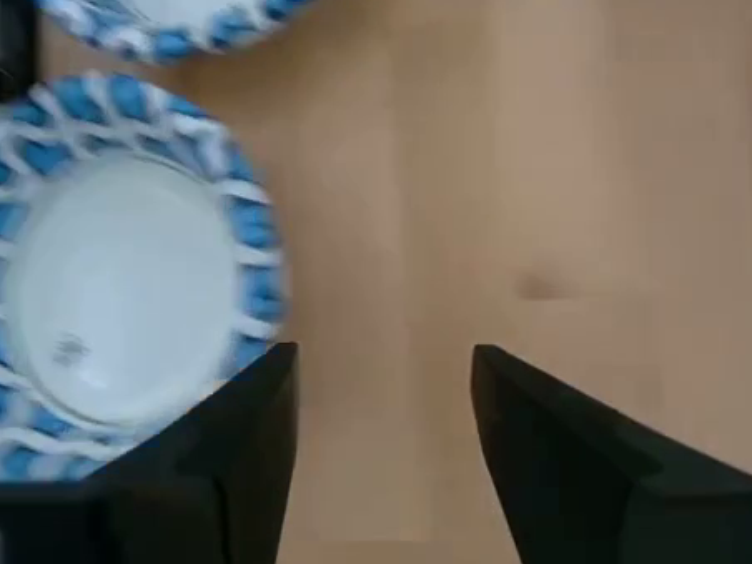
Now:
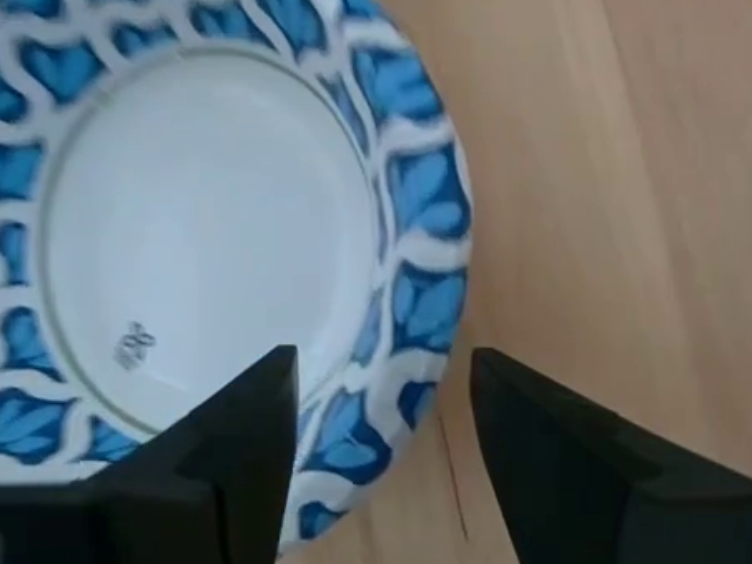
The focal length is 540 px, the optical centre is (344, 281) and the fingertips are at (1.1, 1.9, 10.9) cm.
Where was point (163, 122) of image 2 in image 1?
[115, 201]
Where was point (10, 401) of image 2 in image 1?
out of view
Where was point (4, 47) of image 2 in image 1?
[6, 140]
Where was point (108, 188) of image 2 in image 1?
[69, 240]
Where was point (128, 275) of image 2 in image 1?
[74, 303]
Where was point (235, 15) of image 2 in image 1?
[169, 146]
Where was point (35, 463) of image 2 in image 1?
out of view
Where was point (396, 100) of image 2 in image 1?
[246, 233]
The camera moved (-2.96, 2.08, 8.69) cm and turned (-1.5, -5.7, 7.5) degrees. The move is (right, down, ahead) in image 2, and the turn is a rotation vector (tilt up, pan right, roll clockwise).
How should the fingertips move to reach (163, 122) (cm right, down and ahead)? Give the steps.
Same point in image 1: (115, 201)
Lens distortion: small
With the camera's turn undone = (115, 201) rotated by (1.5, 5.7, -7.5) degrees = (166, 216)
Shift in y = 216 - 122 = 94 px
Pixels from centre = 216 - 281 = -65 px
Depth = (focal length * move down - pixels from centre * move ahead) / shift = (540 * 2.08 - (-65) * 8.69) / 94 = (1123.2 - (-564.85)) / 94 = 1688.05 / 94 = 18.0 cm
Right of the camera = (x - centre x) * depth / focal length = (163 - 344) * 18.0 / 540 = -6.0 cm
Down from the camera = (y - centre y) * depth / focal length = (122 - 281) * 18.0 / 540 = -5.3 cm
From the fingertips = (right, down, depth) - fingertips = (-6.0, -5.3, 18.0) - (1.1, 1.9, 10.9) = (-7.1, -7.2, 7.1) cm
Is that point where the fingertips would close? no
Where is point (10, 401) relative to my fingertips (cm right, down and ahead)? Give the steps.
Same point in image 1: out of view, so can't triangulate
Estimated depth ≈ 17.1 cm
Right of the camera = (x - centre x) * depth / focal length = (10 - 344) * 17.1 / 540 = -10.6 cm
Down from the camera = (y - centre y) * depth / focal length = (401 - 281) * 17.1 / 540 = 3.8 cm
From the fingertips = (right, down, depth) - fingertips = (-10.6, 3.8, 17.1) - (1.1, 1.9, 10.9) = (-11.7, 1.9, 6.2) cm
Is that point where the fingertips would close? no
